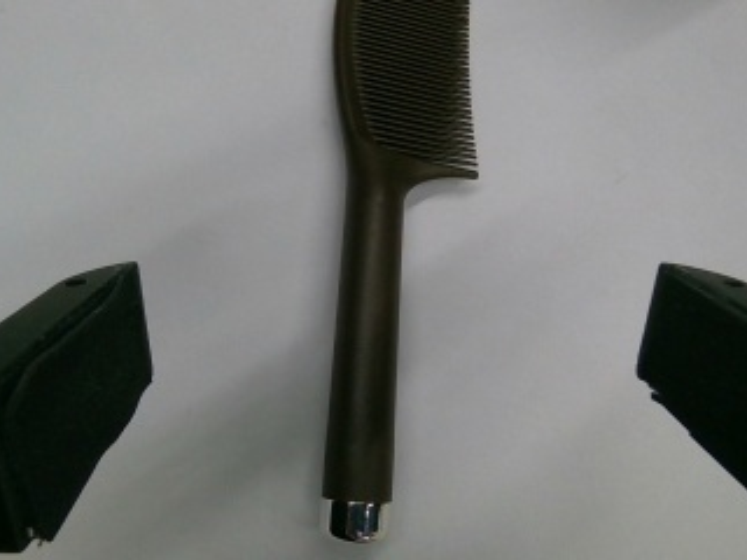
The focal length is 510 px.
Q: How much distance separates the camera from the handle, in cm?
A: 14 centimetres
Q: Estimate the actual length of the handle. [cm]
A: 10 centimetres
Q: Compared to 4 centimetres, is the handle wider? True or false?
A: False
